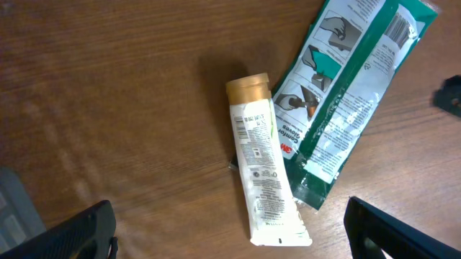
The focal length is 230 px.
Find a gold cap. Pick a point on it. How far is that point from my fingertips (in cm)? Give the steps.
Where the fingertips would meet: pixel (229, 212), depth: about 9.5 cm
Gold cap: pixel (247, 89), depth: about 24.0 cm
Forward = object depth - fingertip depth = 24.0 - 9.5 = 14.5 cm
Right of the fingertips: about 1.7 cm
Down from the fingertips: about -7.5 cm
Distance = sqrt(forward^2 + right^2 + down^2) = sqrt(14.5^2 + 1.7^2 + (-7.5)^2) = 16.4 cm
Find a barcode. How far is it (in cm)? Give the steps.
Pixel: (397, 31)
Edges: (392, 39), (406, 20)
Size in the image = sqrt((406 - 392)^2 + (39 - 20)^2) = 24 px
Actual size: about 3.1 cm
Depth = focal length * actual size / size in the image = 230 * 3.1 / 24 = 29.7 cm
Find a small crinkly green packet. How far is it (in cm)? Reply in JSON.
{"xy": [367, 32], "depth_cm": 28.8}
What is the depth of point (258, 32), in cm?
28.4
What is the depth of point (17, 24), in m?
0.243
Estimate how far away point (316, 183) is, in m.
0.309
